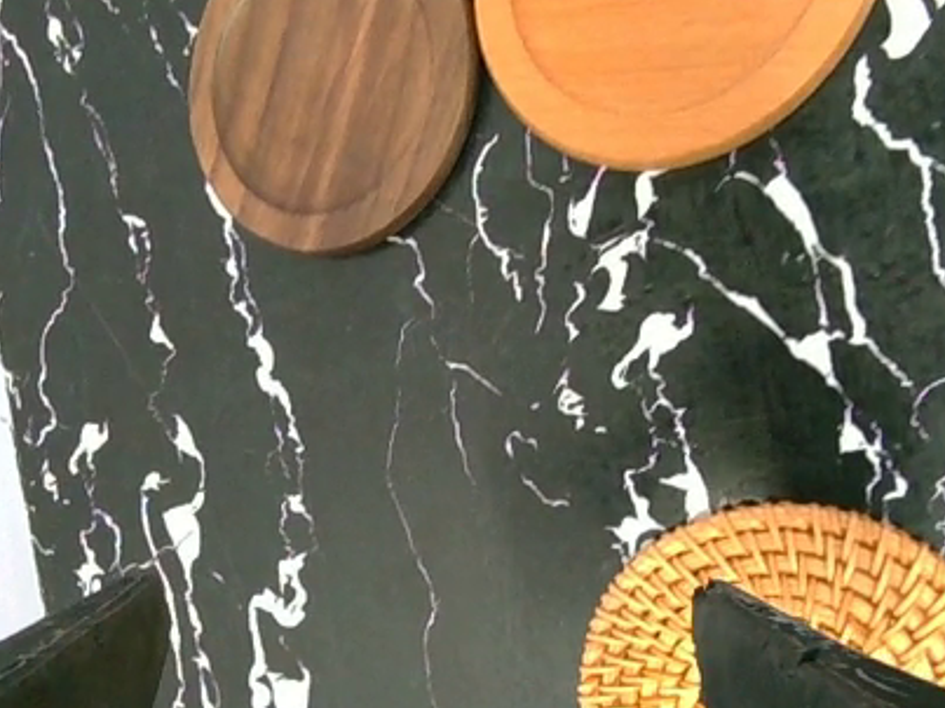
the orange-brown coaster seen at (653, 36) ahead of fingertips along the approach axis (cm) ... 12.1
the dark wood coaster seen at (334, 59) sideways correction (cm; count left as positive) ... +2.5
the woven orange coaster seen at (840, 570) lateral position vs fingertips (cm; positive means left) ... -8.8
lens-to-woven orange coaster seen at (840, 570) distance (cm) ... 19.4
